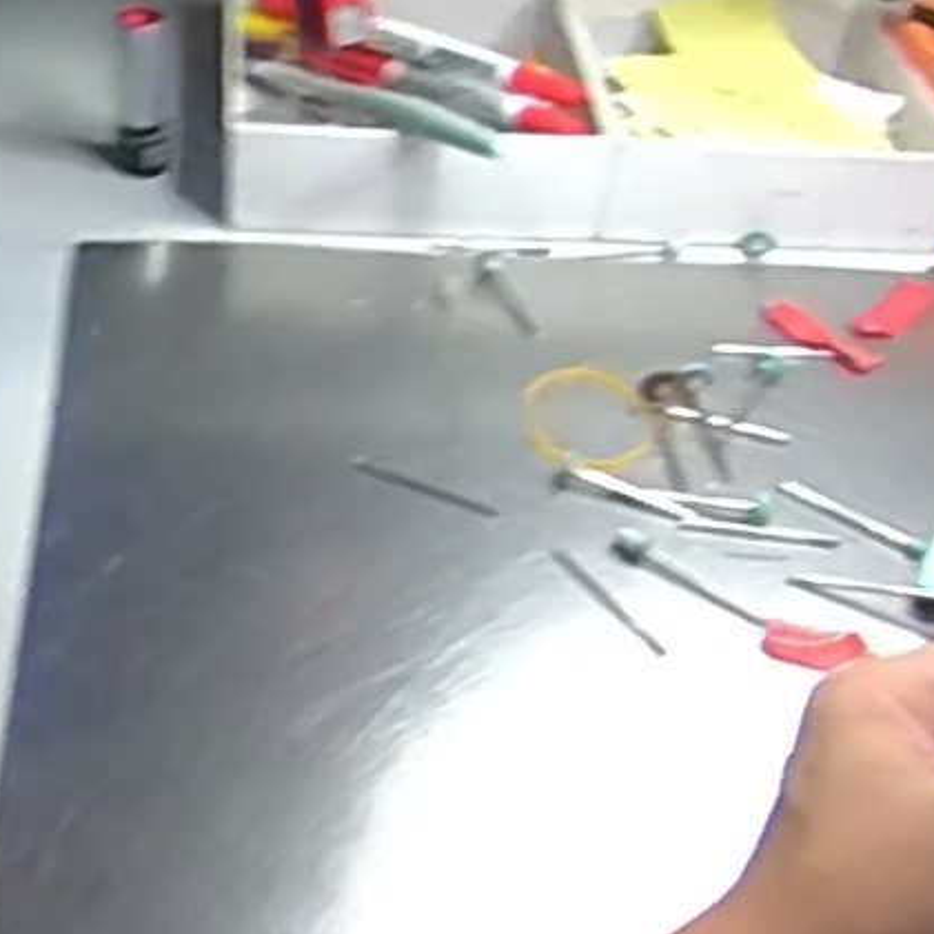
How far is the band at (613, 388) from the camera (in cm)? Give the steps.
Edges: (524, 419), (660, 419)
Physical size ≈ 4.1 cm
Apparent size = 660 - 524 = 136 px
Focal length ≈ 1520 px
Distance = focal length · physical size / apparent size = 1520 · 4.1 / 136 = 45.8 cm
